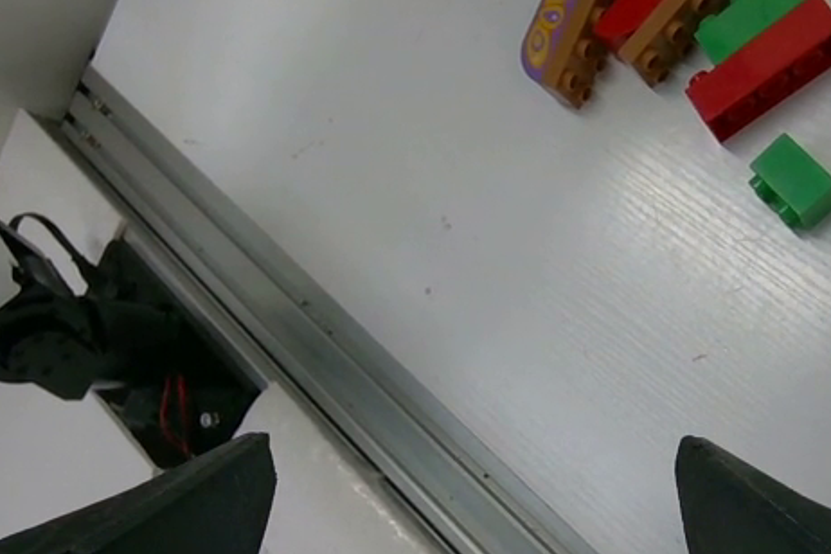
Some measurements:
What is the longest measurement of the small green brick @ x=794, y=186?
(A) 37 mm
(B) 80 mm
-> (A)
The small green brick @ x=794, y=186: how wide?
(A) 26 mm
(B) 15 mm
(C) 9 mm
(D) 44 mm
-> (A)
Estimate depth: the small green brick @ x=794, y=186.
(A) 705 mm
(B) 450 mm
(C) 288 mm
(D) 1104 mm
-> (C)
